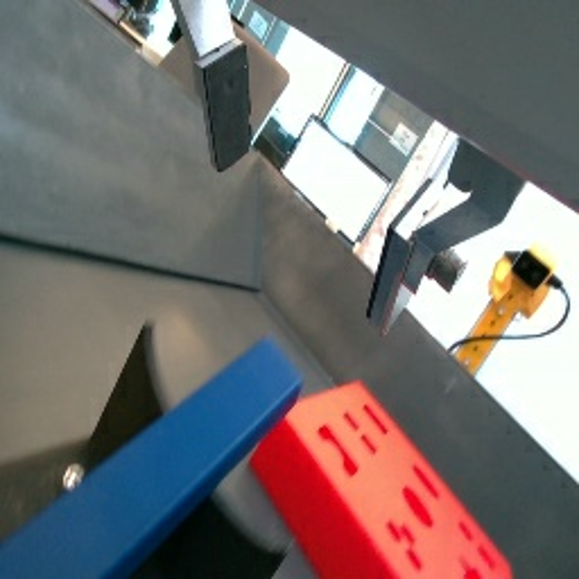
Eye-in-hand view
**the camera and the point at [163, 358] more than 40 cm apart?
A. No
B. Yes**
A

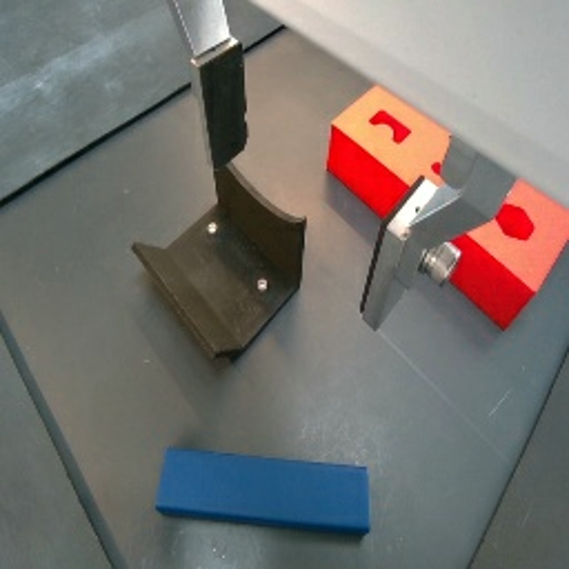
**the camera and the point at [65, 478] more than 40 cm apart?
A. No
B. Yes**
A

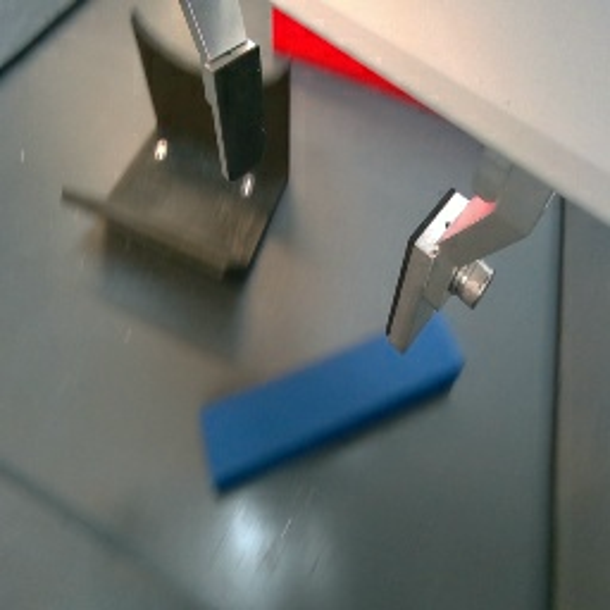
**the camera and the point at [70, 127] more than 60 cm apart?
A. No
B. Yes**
A

